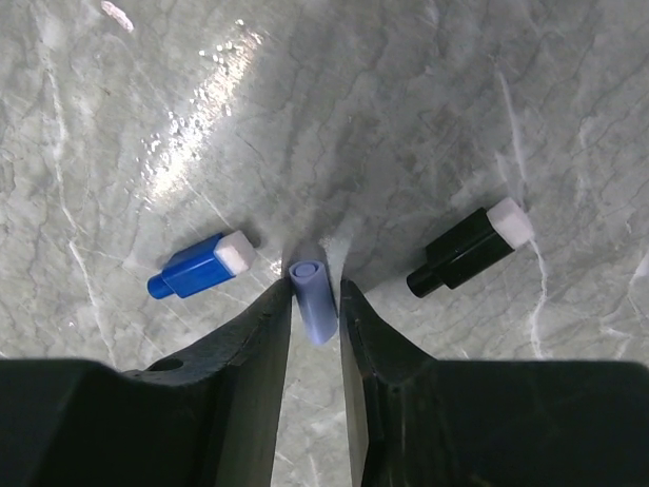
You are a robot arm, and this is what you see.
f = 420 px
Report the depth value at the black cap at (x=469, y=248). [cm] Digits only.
12.2

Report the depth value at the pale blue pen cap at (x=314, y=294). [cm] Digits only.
14.4

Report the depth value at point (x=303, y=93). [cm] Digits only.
11.2

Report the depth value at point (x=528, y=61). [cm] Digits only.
10.2

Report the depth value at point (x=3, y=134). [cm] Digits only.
12.8

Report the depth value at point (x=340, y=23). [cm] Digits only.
10.2

